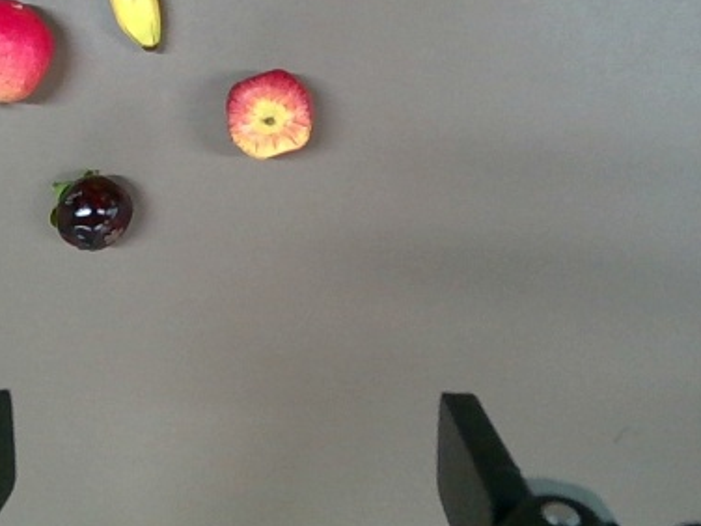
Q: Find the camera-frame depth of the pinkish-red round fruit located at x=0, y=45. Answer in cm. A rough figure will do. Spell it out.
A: fifty-three centimetres
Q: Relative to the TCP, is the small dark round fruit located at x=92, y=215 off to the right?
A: no
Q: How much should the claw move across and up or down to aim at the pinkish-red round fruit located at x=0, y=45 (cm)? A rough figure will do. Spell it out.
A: left nineteen centimetres, up eleven centimetres
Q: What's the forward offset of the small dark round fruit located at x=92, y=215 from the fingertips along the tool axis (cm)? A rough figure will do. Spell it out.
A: forty centimetres
